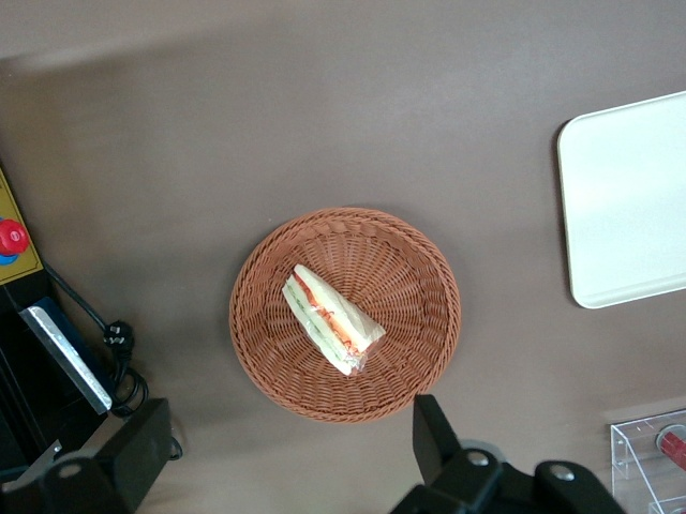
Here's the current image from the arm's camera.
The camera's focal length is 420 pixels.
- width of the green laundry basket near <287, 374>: No green laundry basket in this image
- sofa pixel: Not in frame
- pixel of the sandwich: <330, 319>
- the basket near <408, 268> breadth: 29 cm
